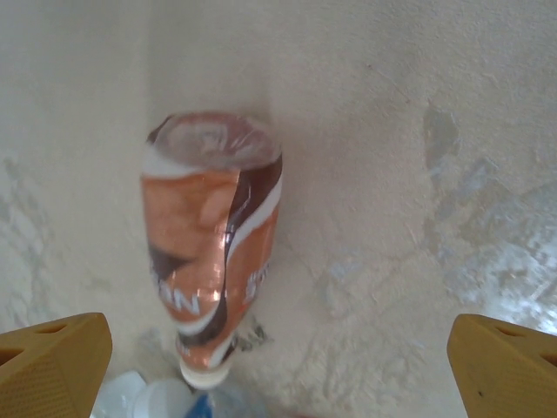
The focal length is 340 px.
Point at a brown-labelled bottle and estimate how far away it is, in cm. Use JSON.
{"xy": [213, 252], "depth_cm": 13.5}
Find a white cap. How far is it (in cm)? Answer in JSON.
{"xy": [161, 401], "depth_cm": 23.5}
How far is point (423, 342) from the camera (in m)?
0.179
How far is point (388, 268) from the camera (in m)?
0.172
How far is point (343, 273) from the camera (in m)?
0.183
